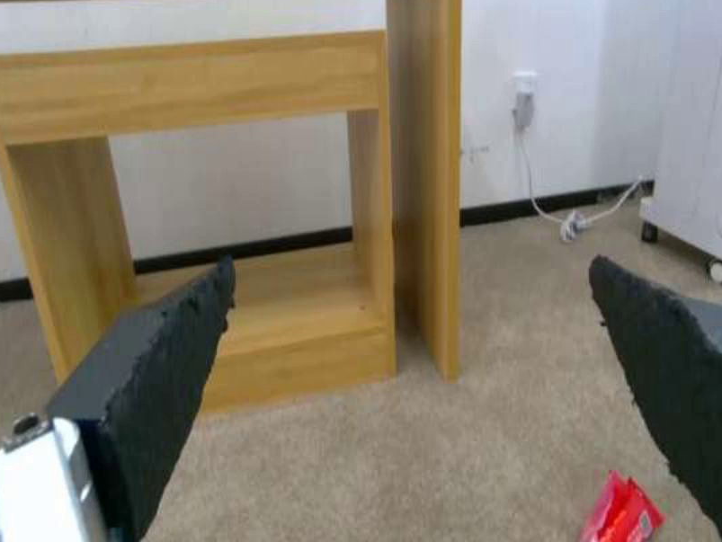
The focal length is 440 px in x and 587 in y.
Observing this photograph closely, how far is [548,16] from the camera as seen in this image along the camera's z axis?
139.7 cm

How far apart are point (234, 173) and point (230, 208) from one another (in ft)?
0.279

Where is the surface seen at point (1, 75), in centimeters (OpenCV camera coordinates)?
(-50.1, -20.4, 63.0)

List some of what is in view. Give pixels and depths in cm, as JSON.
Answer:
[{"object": "red wrapper", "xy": [618, 517], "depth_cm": 54.6}]

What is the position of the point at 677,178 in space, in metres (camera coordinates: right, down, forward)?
(0.872, -0.192, 1.161)

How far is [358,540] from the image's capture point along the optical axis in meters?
0.604

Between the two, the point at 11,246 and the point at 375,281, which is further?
the point at 11,246

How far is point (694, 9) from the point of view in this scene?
106.4cm

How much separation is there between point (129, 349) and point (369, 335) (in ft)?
2.493

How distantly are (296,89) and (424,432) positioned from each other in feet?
1.583

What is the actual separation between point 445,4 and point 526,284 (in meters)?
0.674

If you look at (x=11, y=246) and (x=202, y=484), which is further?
(x=11, y=246)

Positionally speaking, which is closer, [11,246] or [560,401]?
[560,401]

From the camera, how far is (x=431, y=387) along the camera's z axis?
0.850 meters

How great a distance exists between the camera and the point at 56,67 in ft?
2.099

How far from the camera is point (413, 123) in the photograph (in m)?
0.877

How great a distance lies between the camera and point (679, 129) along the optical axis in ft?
3.744

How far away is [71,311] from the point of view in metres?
0.793
